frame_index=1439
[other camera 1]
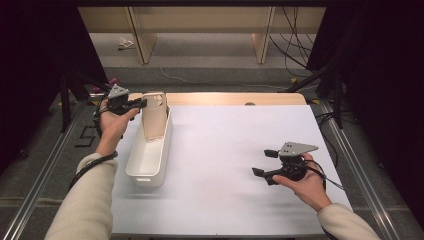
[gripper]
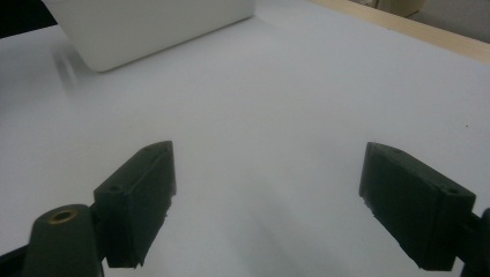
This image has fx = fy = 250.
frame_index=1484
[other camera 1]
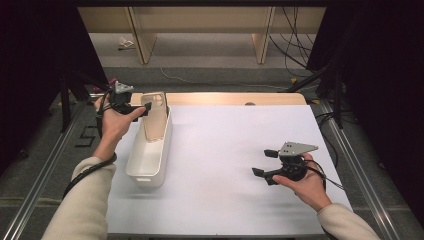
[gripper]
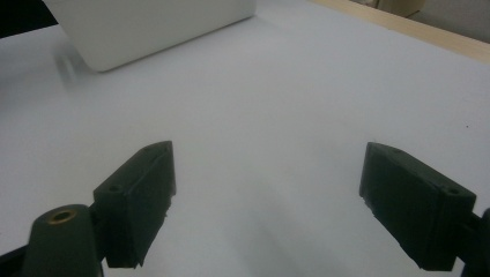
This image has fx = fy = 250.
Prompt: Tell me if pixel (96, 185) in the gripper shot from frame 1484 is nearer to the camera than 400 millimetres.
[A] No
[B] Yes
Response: B

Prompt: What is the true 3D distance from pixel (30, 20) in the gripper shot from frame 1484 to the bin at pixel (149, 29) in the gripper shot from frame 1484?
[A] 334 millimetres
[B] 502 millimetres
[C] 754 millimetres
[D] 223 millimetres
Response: A

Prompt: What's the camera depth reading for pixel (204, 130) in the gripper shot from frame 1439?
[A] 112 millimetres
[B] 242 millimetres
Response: B

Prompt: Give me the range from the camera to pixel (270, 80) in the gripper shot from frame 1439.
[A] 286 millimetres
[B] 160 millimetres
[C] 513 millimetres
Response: A

